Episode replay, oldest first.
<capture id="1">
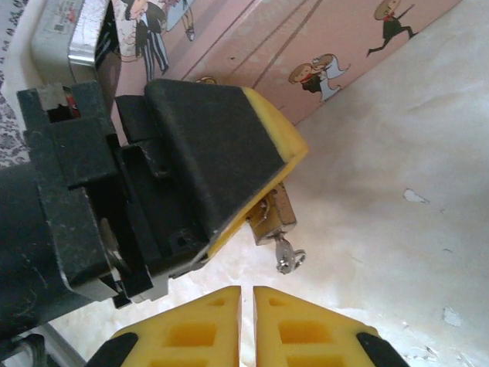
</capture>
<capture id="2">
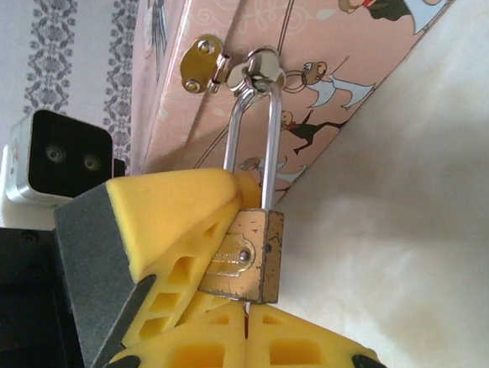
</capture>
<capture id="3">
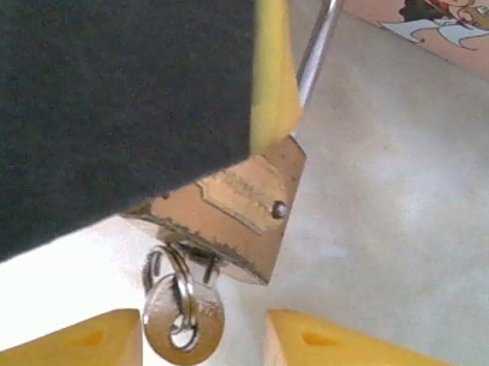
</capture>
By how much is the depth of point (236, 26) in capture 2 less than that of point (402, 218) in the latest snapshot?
67 millimeters.
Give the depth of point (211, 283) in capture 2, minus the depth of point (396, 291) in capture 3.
-74 millimeters.
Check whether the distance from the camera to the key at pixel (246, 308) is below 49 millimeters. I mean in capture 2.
No.
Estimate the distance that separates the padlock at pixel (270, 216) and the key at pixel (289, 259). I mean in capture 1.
Around 26 millimeters.
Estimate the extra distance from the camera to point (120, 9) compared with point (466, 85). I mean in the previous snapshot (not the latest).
Around 568 millimeters.
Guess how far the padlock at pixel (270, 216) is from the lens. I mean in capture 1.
Around 127 millimeters.
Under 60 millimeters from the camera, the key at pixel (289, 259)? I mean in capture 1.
No.
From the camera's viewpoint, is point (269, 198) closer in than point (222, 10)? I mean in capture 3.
No.
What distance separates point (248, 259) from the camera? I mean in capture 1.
Around 210 millimeters.
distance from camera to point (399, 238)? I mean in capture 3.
Around 173 millimeters.
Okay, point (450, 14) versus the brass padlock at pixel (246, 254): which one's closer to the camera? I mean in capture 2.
The brass padlock at pixel (246, 254).
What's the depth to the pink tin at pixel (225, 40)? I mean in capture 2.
Around 108 millimeters.
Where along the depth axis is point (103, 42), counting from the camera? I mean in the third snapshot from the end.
Around 131 millimeters.
